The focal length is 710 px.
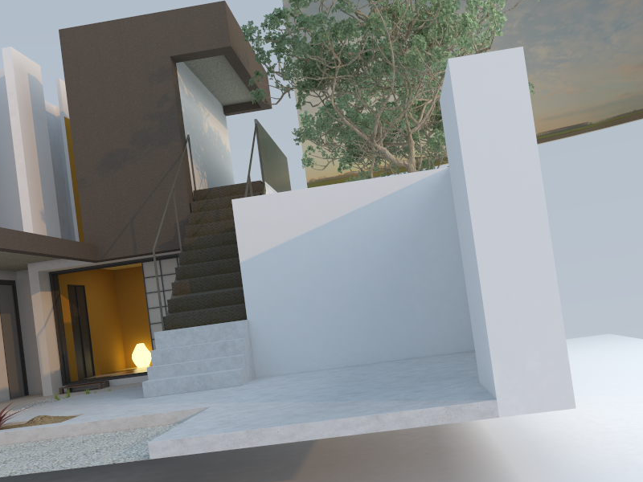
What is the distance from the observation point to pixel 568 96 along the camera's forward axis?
20642 mm

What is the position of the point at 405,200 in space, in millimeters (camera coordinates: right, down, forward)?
(1028, -493, 8699)

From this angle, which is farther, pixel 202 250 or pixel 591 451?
pixel 202 250

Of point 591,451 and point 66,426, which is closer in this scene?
point 591,451

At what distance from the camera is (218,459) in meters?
7.70

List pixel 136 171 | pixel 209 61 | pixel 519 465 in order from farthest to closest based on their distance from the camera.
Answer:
pixel 209 61
pixel 136 171
pixel 519 465

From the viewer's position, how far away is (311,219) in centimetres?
880

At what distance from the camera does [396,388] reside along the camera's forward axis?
5790mm

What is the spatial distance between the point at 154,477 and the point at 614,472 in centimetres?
448

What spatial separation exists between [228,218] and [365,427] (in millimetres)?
6705

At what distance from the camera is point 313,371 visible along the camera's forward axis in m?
8.53

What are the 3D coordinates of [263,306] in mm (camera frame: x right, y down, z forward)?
(-721, 813, 8777)

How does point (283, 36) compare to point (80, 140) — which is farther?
point (80, 140)

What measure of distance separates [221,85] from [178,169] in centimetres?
337

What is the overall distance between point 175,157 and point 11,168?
3.52 m

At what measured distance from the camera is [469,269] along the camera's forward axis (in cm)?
509

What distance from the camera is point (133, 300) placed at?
48.4 ft

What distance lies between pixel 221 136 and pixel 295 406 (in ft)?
31.4

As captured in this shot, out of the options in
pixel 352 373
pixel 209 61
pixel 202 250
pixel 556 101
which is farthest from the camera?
pixel 556 101

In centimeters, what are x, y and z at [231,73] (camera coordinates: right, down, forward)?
(-163, -302, 1305)

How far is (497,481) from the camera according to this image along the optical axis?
209 inches

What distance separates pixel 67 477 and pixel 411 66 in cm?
716

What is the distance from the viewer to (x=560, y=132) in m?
20.7
